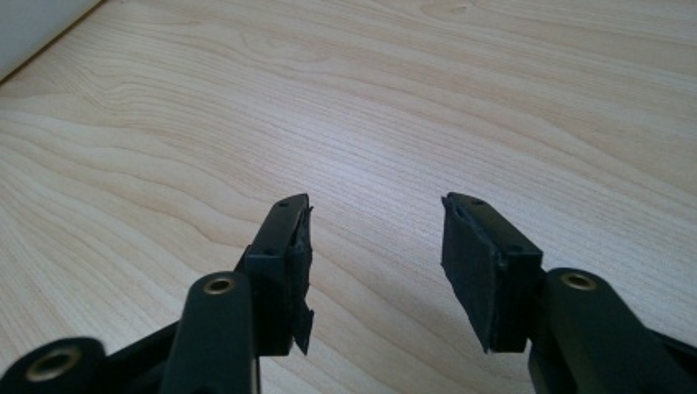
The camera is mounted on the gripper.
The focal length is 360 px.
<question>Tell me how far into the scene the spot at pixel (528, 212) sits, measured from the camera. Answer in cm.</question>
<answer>15.1 cm, roughly.</answer>
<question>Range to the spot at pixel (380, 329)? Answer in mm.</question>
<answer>Around 139 mm.</answer>
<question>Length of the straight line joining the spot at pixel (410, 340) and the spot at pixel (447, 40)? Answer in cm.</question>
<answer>Approximately 16.7 cm.</answer>
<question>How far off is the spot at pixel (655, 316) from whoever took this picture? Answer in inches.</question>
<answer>4.9 in.</answer>
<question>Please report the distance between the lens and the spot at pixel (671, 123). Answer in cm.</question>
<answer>It's 15.7 cm away.</answer>
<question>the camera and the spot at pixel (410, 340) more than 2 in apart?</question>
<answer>yes</answer>
